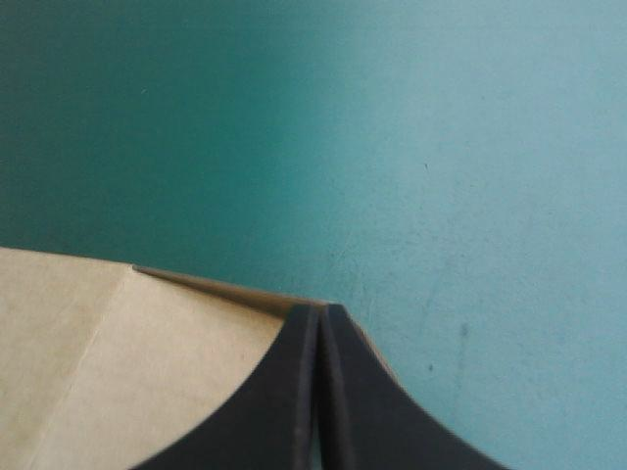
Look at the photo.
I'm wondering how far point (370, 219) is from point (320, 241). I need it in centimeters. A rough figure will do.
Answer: 5 cm
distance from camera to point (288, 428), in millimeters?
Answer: 69 mm
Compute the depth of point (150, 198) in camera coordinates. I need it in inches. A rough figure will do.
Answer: 18 in
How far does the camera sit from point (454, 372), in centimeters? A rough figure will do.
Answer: 36 cm
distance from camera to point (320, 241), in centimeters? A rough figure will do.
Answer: 42 cm
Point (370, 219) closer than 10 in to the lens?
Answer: no
